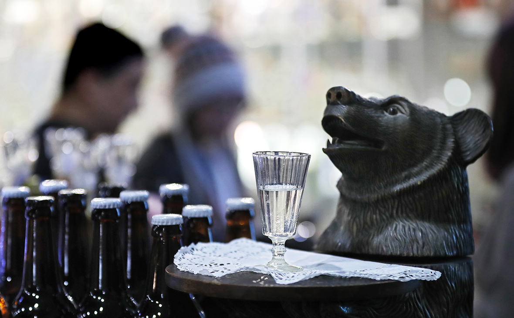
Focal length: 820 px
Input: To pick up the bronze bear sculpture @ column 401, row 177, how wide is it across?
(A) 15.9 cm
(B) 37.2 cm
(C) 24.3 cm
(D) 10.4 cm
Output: A
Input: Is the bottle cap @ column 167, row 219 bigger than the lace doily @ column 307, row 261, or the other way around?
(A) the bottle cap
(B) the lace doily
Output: B
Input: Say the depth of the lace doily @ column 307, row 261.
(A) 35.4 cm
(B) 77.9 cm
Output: B
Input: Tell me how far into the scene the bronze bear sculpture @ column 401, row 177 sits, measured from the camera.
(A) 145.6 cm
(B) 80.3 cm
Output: B
